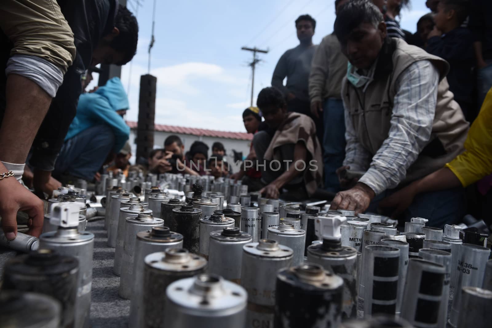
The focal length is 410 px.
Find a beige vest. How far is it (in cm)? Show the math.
Position in the image: (382, 105)
Opposite edges: (374, 76), (453, 158)
Apparent span = √((453 − 374)² + (158 − 76)²) = 114 px
Real span ≈ 51.4 cm
Depth = focal length × real span ÷ apparent span = 410 × 51.4 ÷ 114 = 184.9 cm
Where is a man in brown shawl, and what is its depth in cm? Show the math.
Position in the image: (287, 150)
Opposite edges: (271, 87), (299, 200)
Apparent span = √((299 − 271)² + (200 − 87)²) = 116 px
Real span ≈ 73.9 cm
Depth = focal length × real span ÷ apparent span = 410 × 73.9 ÷ 116 = 261.2 cm
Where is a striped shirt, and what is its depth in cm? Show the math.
Position in the image: (400, 130)
Opposite edges: (367, 184), (434, 66)
Apparent span = √((434 − 367)² + (184 − 66)²) = 136 px
Real span ≈ 56.3 cm
Depth = focal length × real span ÷ apparent span = 410 × 56.3 ÷ 136 = 169.7 cm
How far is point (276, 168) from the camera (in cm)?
268.6
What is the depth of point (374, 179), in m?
1.585
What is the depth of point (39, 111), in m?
1.162
